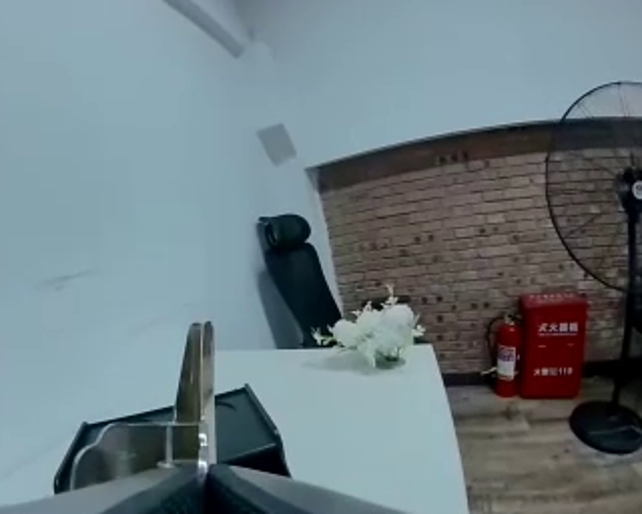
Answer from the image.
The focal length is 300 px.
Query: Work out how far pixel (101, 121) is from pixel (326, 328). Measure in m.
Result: 1.225
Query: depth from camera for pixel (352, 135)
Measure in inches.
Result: 70.5
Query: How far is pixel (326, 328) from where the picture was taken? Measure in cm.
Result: 145.6
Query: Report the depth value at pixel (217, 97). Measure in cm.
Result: 131.1
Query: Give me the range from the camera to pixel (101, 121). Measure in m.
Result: 0.608
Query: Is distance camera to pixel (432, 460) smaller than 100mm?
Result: nope
